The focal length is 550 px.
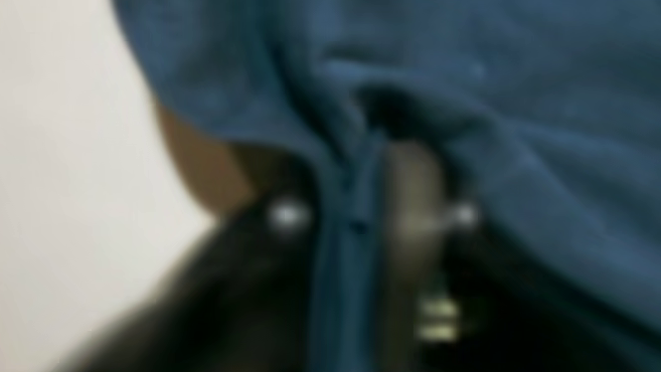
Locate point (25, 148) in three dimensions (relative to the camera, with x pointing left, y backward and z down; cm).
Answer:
(6.1, -11.4, -0.7)

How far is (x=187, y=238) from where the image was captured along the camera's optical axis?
111 mm

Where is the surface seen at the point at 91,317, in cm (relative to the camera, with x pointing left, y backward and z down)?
(5.0, -11.6, 2.8)

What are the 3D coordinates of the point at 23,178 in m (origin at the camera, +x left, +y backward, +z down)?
(0.062, -0.115, -0.001)

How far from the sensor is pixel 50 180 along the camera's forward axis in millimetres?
114

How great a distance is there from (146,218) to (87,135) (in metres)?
0.020

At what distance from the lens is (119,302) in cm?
11.5

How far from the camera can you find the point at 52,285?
0.382 feet

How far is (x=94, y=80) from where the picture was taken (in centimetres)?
11.1

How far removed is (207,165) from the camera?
0.108 metres

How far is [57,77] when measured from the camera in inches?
4.39

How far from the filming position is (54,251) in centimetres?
11.6

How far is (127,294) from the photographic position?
0.115 metres

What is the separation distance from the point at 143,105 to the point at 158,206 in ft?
0.066
